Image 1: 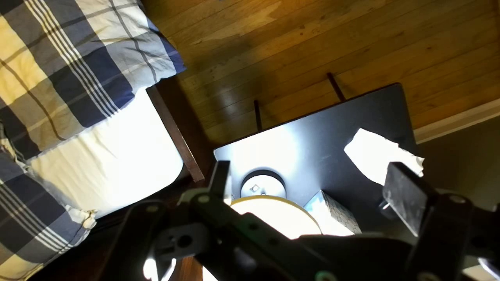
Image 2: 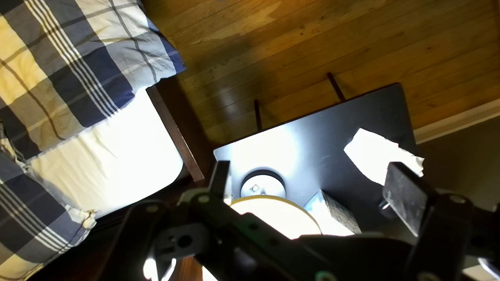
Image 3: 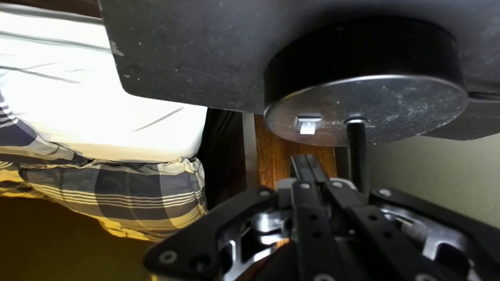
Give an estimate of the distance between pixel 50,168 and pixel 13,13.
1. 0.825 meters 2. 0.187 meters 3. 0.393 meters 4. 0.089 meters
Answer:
3
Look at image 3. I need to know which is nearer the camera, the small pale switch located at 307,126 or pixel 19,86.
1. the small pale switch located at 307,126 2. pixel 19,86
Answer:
1
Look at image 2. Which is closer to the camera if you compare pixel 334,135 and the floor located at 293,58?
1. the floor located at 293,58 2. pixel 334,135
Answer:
2
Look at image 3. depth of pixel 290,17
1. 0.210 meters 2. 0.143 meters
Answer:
2
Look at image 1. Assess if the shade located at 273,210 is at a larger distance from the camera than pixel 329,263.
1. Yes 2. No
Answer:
1
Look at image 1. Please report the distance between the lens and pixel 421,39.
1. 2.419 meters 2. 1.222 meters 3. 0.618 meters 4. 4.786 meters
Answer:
2
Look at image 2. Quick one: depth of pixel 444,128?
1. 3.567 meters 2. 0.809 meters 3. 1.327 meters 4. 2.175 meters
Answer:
3
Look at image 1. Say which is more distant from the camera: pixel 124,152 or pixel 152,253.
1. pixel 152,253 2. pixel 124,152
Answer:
2
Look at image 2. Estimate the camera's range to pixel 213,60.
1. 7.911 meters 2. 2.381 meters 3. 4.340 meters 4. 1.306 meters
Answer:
4
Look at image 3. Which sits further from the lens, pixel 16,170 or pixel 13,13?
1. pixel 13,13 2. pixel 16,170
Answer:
2
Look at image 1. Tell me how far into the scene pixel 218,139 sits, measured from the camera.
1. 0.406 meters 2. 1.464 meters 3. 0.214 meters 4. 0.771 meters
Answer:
2
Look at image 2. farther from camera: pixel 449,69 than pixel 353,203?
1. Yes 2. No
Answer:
1
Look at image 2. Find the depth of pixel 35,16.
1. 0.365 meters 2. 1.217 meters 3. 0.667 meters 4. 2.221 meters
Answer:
3
